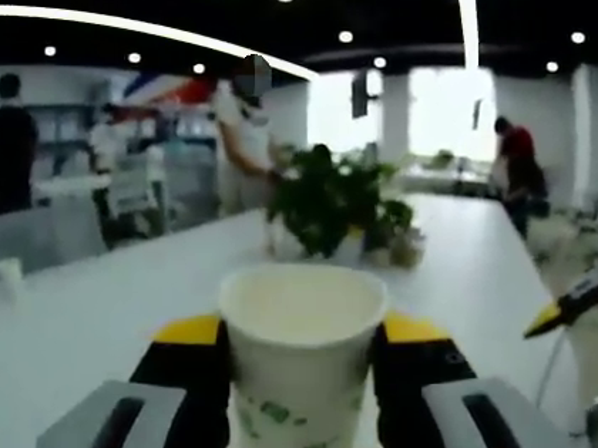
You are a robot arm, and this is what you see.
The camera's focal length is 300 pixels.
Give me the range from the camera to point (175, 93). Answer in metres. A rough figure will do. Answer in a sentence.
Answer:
From the lens, point (175, 93) is about 6.0 metres away.
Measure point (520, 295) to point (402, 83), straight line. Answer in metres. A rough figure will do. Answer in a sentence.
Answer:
From point (520, 295) to point (402, 83) it is 5.7 metres.
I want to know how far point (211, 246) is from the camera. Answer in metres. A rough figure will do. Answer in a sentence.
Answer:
The camera sees point (211, 246) at a depth of 1.0 metres.
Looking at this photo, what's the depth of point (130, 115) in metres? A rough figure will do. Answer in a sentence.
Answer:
Point (130, 115) sits 5.3 metres from the camera.
